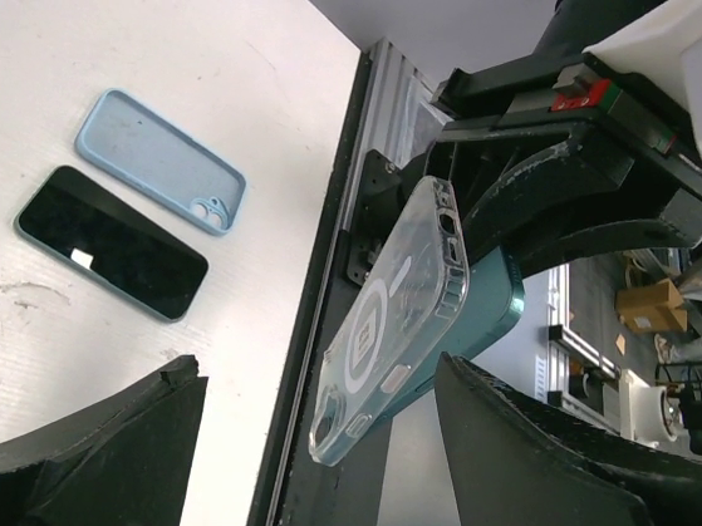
Q1. If the blue case at pixel (126,138) were slid to the black phone, which way would it move in the image, down or up?
A1. down

Q2. Move the blue case at pixel (126,138), not the camera: which way, horizontally, gets it centred in the image?
A2. right

